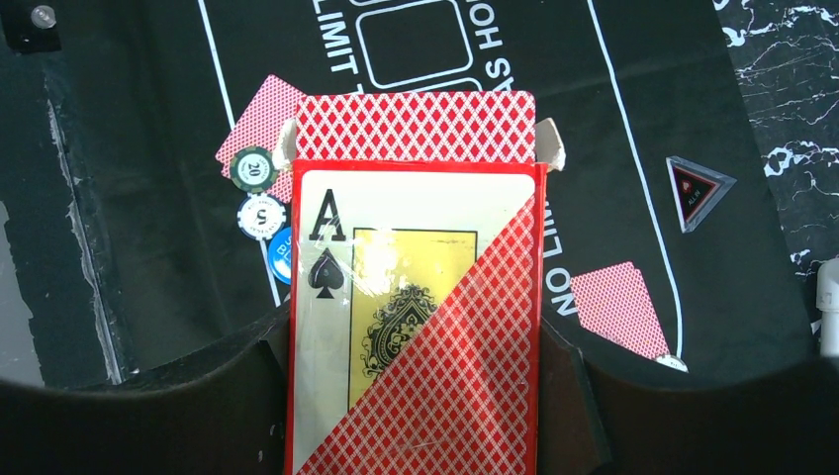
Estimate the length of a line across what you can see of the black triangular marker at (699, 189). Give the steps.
Real size ≈ 5.6 cm
Endpoints: (674, 195), (735, 182)
Apparent size = √((735 − 674)² + (195 − 182)²) = 62 px
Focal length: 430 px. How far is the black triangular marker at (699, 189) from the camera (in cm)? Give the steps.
Distance = focal length × real size ÷ apparent size = 430 × 5.6 ÷ 62 = 38.8 cm
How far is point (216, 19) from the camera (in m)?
0.37
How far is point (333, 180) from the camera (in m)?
0.11
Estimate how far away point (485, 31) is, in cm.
39.0
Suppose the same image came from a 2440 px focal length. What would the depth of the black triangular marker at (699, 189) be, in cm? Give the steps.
Distance = focal length × real size ÷ apparent size = 2440 × 5.6 ÷ 62 = 220.4 cm
